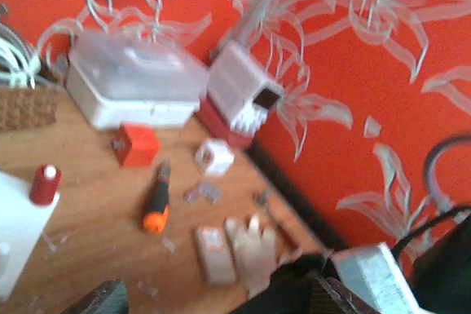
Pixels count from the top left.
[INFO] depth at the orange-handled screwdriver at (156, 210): 19.6 inches.
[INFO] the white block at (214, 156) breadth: 3.1 inches.
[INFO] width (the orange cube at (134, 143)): 3.3 inches.
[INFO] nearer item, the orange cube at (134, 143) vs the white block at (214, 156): The orange cube.
